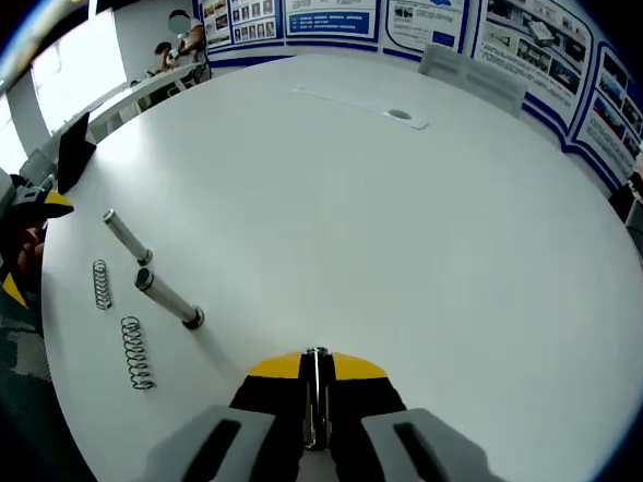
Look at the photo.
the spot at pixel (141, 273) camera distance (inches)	3
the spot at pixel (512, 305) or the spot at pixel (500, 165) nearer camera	spot at pixel (512, 305)
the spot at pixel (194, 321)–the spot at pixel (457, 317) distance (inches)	7
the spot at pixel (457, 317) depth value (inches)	5
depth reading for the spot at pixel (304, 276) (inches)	6
